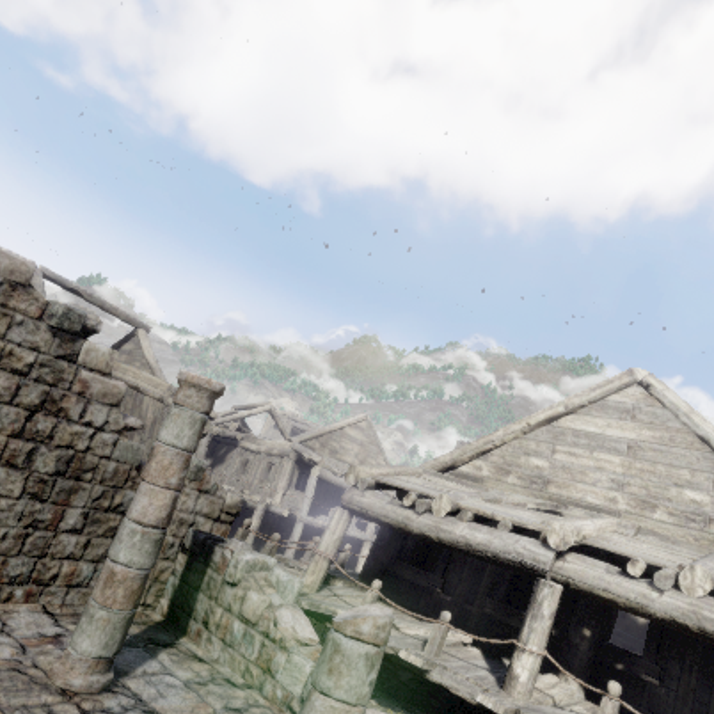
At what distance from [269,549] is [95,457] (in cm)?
446

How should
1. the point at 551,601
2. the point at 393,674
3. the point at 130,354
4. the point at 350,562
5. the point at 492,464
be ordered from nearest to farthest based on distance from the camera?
the point at 551,601 → the point at 393,674 → the point at 492,464 → the point at 130,354 → the point at 350,562

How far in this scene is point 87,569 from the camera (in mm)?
8965

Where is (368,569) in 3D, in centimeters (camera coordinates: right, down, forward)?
(27, 492, 1242)

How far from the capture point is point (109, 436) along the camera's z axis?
29.7ft

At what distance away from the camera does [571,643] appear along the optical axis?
9.30 metres

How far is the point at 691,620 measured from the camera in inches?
281

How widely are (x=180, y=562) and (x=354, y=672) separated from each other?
6297 millimetres

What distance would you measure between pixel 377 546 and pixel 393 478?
1.93m

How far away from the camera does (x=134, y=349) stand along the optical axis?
26193 mm

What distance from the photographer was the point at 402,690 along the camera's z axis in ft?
35.7

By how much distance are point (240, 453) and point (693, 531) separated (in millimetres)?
24410

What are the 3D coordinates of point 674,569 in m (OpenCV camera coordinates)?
(4.54, 3.09, 7.74)

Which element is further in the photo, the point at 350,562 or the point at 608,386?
the point at 350,562

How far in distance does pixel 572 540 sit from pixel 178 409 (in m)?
6.04

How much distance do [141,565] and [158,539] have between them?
1.20 feet

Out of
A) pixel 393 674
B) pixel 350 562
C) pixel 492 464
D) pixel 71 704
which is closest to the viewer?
pixel 71 704

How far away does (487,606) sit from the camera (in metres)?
10.7

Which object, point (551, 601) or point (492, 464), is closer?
point (551, 601)

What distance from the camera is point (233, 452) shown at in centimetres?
3100

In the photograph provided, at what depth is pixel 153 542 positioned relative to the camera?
22.2 ft

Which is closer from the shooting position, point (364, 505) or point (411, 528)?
point (411, 528)

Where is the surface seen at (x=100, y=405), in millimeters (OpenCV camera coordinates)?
(-4005, 846, 8910)
